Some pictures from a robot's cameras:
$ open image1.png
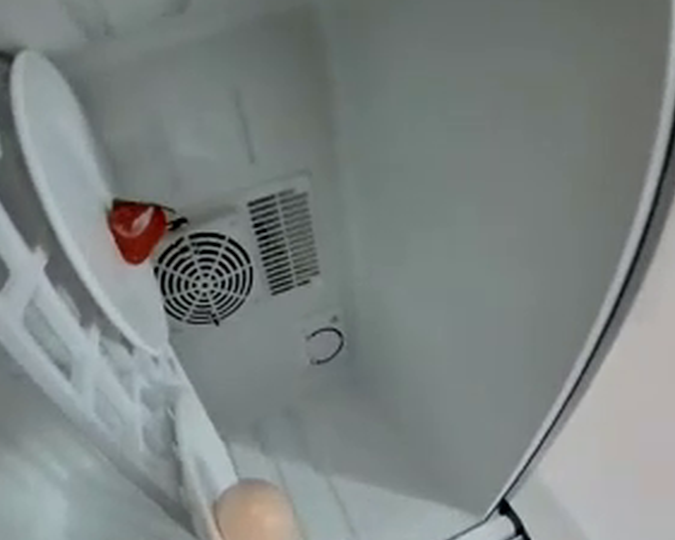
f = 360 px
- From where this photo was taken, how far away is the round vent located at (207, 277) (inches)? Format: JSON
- {"value_in": 10.5}
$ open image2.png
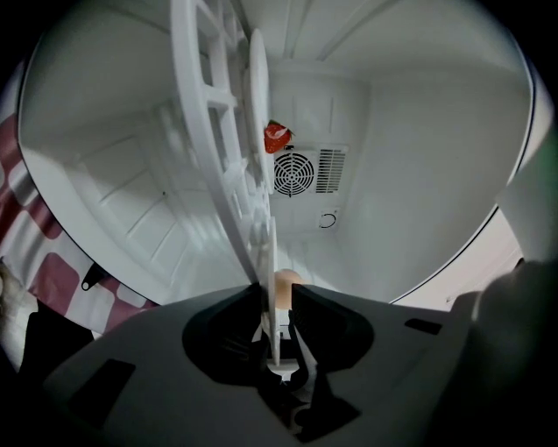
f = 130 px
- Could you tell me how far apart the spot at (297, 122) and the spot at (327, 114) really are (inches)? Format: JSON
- {"value_in": 1.9}
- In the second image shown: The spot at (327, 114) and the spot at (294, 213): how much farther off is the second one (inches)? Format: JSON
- {"value_in": 5.1}
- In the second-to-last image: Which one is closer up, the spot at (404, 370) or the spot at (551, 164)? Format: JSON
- {"value": "spot at (551, 164)"}
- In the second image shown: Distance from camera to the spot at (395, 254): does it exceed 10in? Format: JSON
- {"value": false}
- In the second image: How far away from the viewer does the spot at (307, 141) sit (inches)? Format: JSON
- {"value_in": 7.5}
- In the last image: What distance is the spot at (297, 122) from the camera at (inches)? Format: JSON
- {"value_in": 6.7}
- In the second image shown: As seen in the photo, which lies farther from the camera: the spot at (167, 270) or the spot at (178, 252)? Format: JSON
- {"value": "spot at (178, 252)"}
